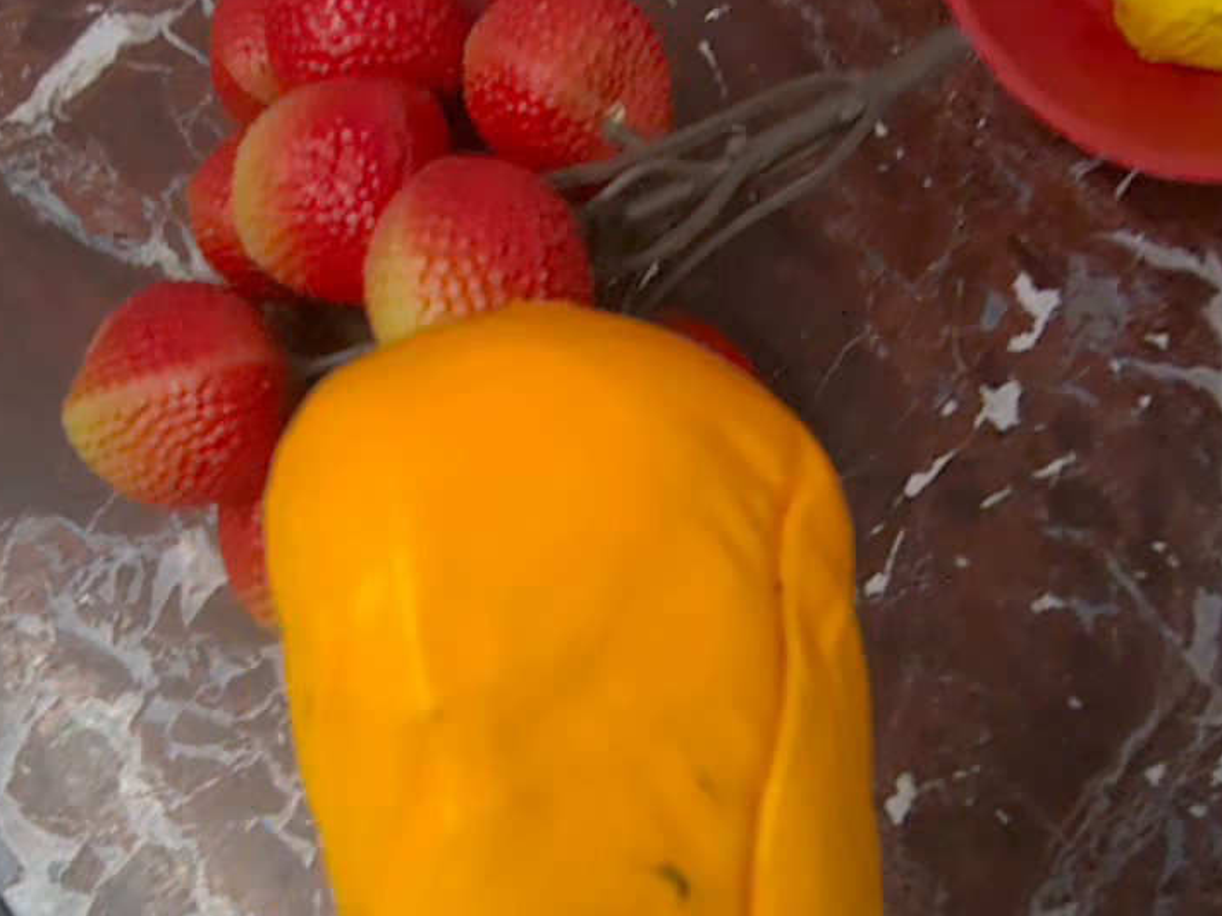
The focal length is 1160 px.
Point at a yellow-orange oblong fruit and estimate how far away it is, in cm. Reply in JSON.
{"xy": [566, 714], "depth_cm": 6.7}
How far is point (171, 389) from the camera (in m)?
0.185
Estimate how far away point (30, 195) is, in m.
0.269
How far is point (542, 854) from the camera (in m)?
0.066
